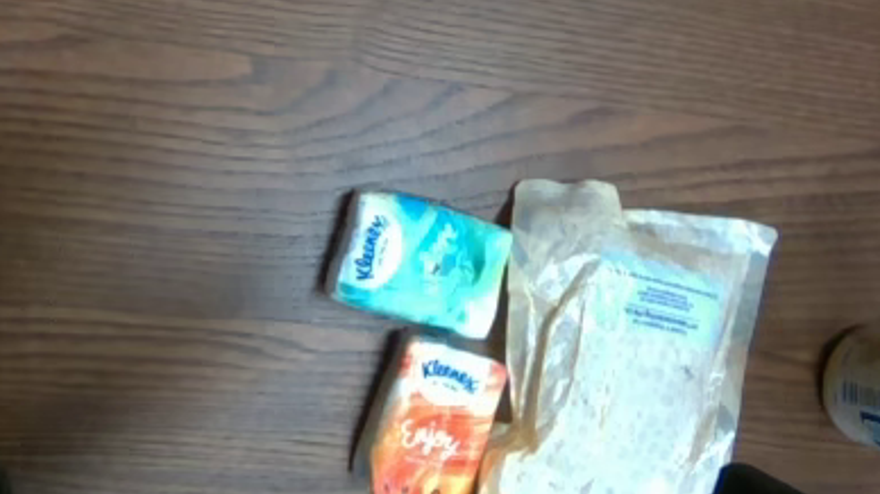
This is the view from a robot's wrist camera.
Prompt: Determine whether the teal tissue pack @ x=420, y=259 is narrower than 36 mm.
A. No
B. Yes
Response: A

Prompt: how long the teal tissue pack @ x=420, y=259 is?
A. 39 mm
B. 146 mm
C. 284 mm
D. 76 mm
Response: D

Prompt: Camera distance of the orange tissue pack @ x=429, y=422?
A. 332 mm
B. 211 mm
Response: A

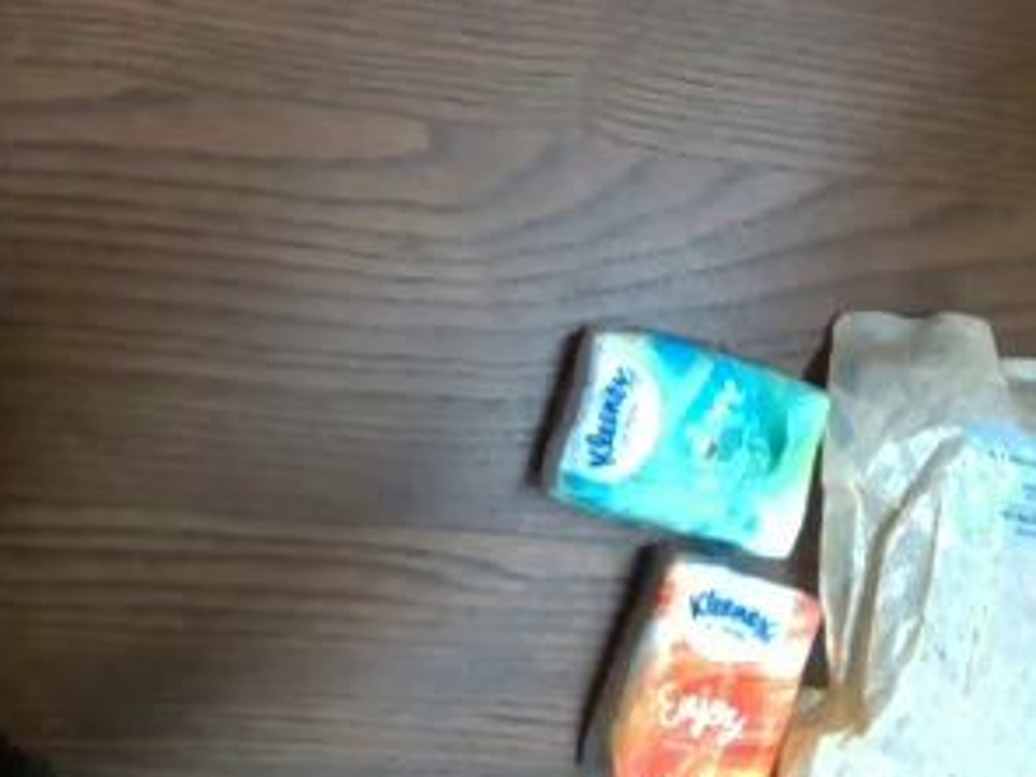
Prompt: Determine whether the teal pack @ x=694, y=428 is narrower than 57 mm.
A. Yes
B. No
Response: B

Prompt: Camera distance of the orange pack @ x=694, y=708?
A. 1562 mm
B. 719 mm
C. 331 mm
D. 153 mm
Response: C

